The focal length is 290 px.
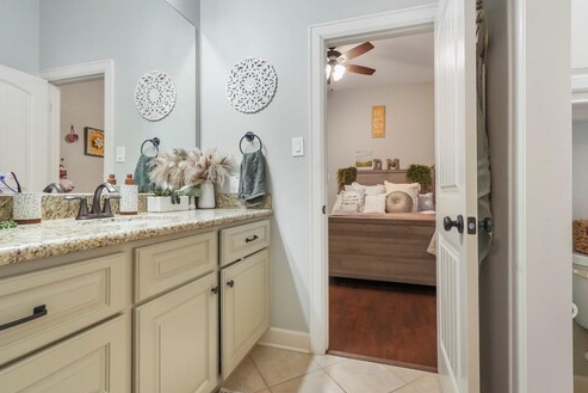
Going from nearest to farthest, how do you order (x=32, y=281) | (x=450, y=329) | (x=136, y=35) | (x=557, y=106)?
1. (x=32, y=281)
2. (x=557, y=106)
3. (x=450, y=329)
4. (x=136, y=35)

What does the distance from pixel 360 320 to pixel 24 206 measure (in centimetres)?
205

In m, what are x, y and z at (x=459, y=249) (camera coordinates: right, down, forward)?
(0.58, 0.18, 0.98)

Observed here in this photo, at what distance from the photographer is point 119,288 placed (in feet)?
2.80

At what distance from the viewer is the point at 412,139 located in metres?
4.78

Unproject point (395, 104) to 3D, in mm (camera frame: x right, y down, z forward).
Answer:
(1763, -1573, 4874)

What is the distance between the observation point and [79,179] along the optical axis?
135 centimetres

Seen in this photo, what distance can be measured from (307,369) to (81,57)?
1.88 meters

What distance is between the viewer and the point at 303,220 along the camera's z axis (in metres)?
1.80

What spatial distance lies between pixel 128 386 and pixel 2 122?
0.99 metres

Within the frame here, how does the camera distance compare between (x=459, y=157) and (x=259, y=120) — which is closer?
(x=459, y=157)

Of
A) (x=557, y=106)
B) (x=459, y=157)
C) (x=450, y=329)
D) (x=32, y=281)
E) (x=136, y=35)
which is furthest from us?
(x=136, y=35)

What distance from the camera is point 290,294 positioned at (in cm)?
183

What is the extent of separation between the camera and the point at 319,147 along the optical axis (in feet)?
5.71

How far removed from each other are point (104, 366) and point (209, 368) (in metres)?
0.53

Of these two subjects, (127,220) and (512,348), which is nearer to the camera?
(512,348)

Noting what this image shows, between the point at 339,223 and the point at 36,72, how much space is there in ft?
7.95

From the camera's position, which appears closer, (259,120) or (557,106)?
(557,106)

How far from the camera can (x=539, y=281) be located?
799 mm

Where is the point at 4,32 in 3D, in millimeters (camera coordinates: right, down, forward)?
(-1014, -575, 1079)

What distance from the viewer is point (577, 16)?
107 cm

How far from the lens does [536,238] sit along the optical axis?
80 cm

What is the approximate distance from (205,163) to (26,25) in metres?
0.93
